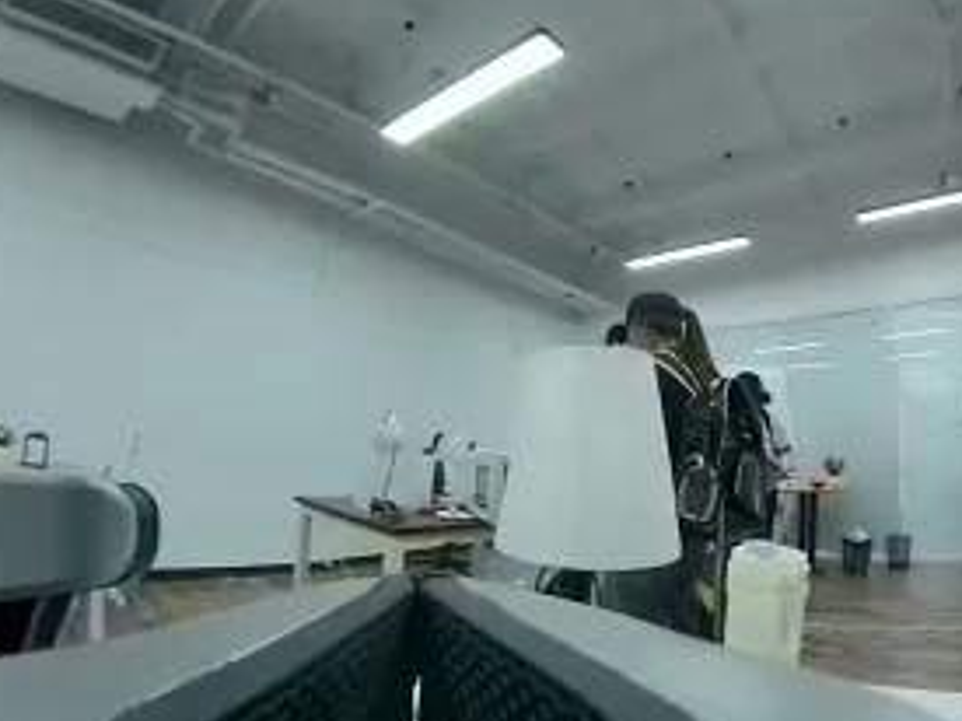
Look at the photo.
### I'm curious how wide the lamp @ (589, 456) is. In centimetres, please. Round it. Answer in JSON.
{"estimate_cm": 13}

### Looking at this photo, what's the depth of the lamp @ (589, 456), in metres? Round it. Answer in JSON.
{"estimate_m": 0.38}

